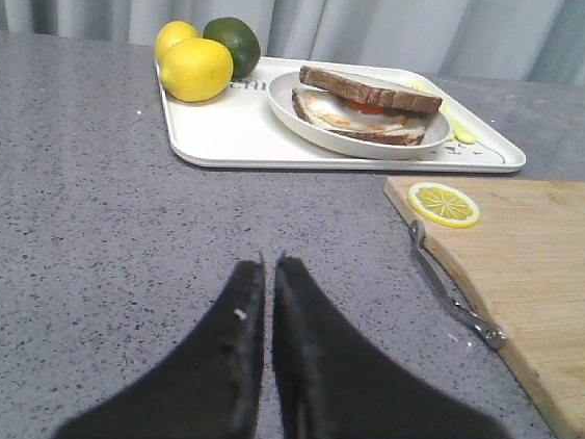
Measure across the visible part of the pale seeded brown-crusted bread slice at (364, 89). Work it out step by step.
True span ≈ 14.9 cm
Edge pixels: (299, 73), (438, 108)
Span in pixels = √((438 - 299)² + (108 - 73)²) = 143 px
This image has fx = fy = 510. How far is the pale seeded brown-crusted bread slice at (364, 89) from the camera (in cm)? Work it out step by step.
Distance = focal length × true span / span in pixels = 510 × 14.9 / 143 = 53.1 cm
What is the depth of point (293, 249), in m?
0.356
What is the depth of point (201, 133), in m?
0.481
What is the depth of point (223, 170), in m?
0.435
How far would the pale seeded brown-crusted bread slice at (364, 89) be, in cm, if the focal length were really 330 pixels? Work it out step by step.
Distance = focal length × true span / span in pixels = 330 × 14.9 / 143 = 34.4 cm
